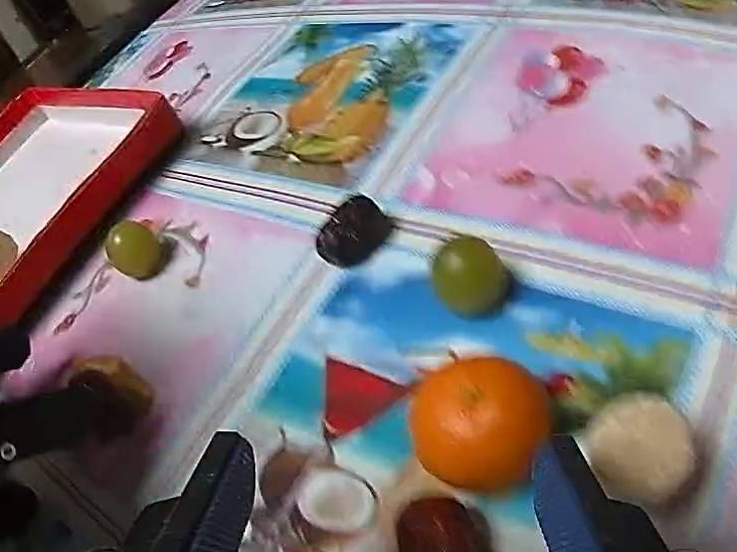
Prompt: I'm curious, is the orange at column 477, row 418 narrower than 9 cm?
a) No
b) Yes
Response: b)

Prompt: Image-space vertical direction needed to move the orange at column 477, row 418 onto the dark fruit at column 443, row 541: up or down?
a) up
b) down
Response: b)

